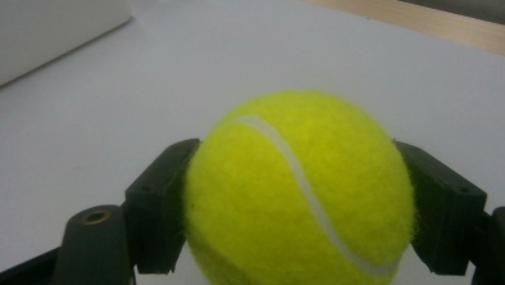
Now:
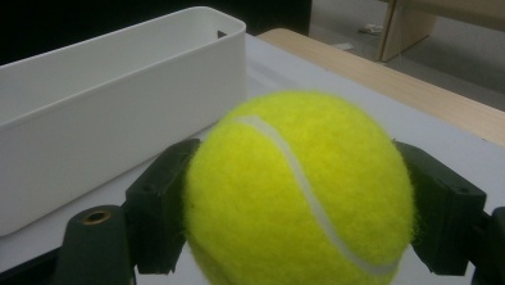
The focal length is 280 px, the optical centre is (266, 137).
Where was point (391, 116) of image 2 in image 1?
[282, 10]
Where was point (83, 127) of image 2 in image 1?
out of view
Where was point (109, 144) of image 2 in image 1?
out of view
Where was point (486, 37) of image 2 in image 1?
out of view
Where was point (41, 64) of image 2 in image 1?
out of view
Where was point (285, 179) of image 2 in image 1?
moved
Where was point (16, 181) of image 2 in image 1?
out of view
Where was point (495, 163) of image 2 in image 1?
[374, 36]
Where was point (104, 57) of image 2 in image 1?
out of view
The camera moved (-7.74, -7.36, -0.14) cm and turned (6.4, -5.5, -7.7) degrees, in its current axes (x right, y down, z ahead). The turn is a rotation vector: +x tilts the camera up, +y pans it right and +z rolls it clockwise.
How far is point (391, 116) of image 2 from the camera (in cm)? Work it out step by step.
Match in image 1: (282, 10)
Lens distortion: small
With the camera's turn undone = (282, 10) rotated by (-6.4, 5.5, 7.7) degrees = (322, 50)
Shift in x = 322 − 391 = -69 px
Pixels from centre = 322 − 266 = 56 px
Depth = (focal length × move right − pixels from centre × move ahead) / shift = (280 × (-7.74) − 56 × (-0.14)) / (-69) = (-2167.2 − (-7.84)) / (-69) = -2159.36 / (-69) = 31.3 cm
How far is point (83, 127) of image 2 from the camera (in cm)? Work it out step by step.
Match in image 1: out of view, so can't triangulate
Estimated depth ≈ 21.5 cm
